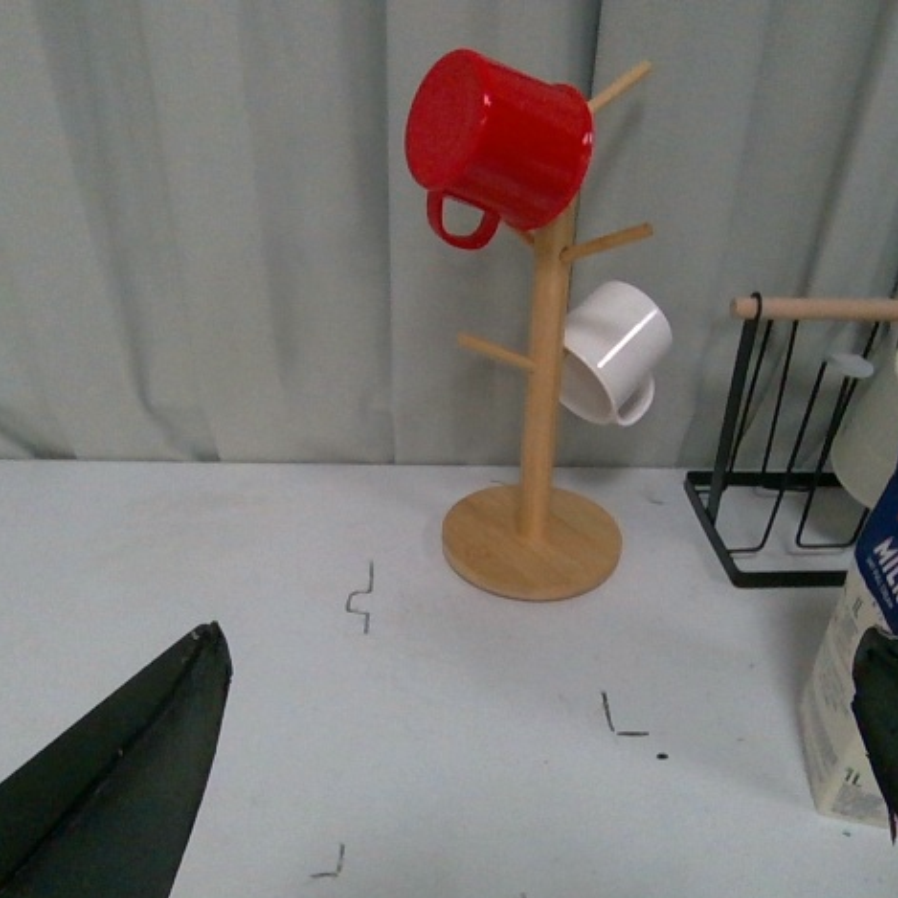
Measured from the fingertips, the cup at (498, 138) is 296 millimeters away.
